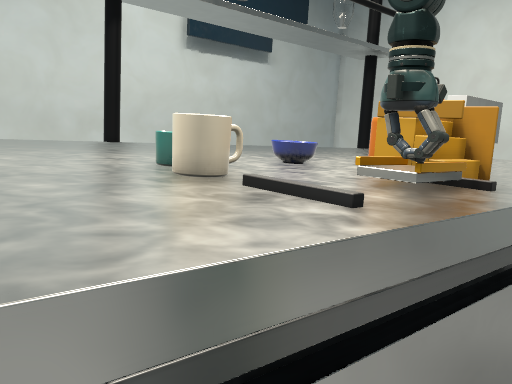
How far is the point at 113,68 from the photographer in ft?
4.979

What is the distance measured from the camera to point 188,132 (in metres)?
0.637

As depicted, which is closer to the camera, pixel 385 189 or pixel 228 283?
pixel 228 283

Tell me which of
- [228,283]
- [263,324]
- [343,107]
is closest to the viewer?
[228,283]

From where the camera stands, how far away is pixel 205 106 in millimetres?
4043

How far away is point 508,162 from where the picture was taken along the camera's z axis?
5.796 ft

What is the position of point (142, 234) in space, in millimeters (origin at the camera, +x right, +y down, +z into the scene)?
(-77, 29, 300)

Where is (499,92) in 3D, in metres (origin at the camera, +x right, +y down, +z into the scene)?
(2.135, -0.873, 3.897)

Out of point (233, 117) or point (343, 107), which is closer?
point (233, 117)

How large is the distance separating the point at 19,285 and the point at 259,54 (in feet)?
14.433

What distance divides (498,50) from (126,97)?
3.208 meters

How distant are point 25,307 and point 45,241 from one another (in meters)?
0.095

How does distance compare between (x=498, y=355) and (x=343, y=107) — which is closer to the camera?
(x=498, y=355)

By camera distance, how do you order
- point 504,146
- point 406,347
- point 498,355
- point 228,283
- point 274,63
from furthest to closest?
point 274,63 → point 504,146 → point 498,355 → point 406,347 → point 228,283

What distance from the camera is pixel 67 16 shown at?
10.398 feet

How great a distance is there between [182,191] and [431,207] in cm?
27.8

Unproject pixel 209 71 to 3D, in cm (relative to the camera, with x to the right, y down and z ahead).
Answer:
(-42.0, -108.9, 401.7)

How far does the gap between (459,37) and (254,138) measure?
213.7cm

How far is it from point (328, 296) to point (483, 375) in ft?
1.844

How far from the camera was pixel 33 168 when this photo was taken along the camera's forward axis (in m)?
0.641

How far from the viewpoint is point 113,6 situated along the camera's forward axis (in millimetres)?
1488

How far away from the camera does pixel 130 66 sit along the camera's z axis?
352.7 centimetres

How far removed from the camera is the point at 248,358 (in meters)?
0.273
